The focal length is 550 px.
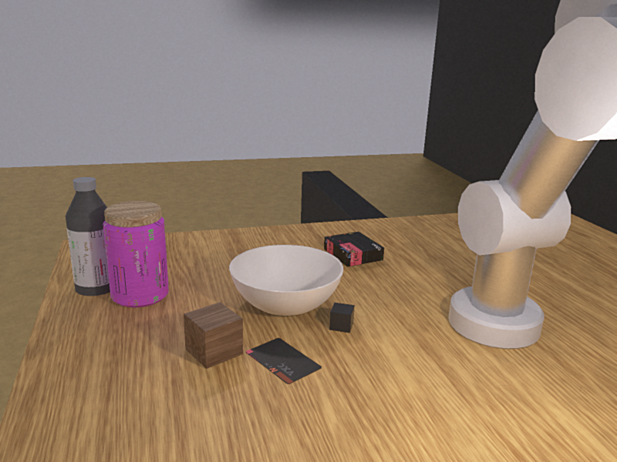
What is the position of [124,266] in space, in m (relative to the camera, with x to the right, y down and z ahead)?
(-0.253, 0.048, 0.755)

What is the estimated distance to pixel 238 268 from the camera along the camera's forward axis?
0.813 m

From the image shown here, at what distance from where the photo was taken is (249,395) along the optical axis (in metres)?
0.608

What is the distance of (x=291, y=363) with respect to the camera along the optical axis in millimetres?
666

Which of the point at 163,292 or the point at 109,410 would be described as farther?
the point at 163,292

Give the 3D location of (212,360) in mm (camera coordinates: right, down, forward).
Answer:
(-114, 155, 653)

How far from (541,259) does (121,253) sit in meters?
0.724

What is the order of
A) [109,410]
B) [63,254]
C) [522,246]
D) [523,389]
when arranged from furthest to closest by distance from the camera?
[63,254], [522,246], [523,389], [109,410]

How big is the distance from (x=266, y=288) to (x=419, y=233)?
399mm

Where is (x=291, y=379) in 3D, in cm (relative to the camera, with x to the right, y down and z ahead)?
(-2.0, 17.3, 63.7)

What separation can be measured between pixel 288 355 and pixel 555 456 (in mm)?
311

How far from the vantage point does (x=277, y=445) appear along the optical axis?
0.538 meters

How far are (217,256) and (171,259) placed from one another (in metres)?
0.078

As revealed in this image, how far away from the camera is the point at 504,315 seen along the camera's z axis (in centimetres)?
72.0

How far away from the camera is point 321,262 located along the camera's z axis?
844 mm

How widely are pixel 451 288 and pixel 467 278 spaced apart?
0.176ft

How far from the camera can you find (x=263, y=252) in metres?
0.853

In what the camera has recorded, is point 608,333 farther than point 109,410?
Yes

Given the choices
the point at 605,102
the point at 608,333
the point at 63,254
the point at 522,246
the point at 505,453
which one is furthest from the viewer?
the point at 63,254

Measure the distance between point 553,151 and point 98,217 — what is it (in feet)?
1.965

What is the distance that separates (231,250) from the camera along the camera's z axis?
3.251 feet

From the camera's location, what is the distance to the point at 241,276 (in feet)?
2.670
